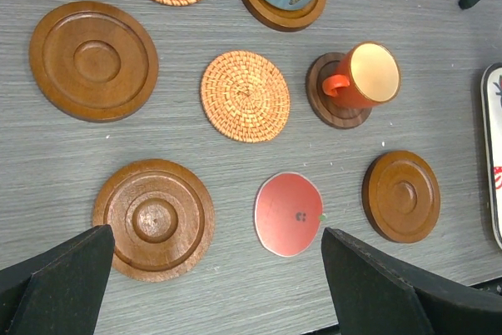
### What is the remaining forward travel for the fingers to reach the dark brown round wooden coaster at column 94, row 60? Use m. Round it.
0.21m forward.

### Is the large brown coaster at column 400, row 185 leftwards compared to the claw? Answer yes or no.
no

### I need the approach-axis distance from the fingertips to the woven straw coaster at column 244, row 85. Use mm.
Approximately 236mm.

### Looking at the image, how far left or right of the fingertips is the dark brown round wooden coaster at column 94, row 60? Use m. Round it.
It comes to 0.11m left.

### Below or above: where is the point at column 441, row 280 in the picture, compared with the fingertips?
In the picture, the point at column 441, row 280 is below the fingertips.

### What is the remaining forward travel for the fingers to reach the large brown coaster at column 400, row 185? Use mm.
191mm in the pointing direction.

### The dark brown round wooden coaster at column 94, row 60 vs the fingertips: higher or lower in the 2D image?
In the 2D image, the dark brown round wooden coaster at column 94, row 60 appears higher than the fingertips.

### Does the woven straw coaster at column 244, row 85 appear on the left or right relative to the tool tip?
From what I can see, right.

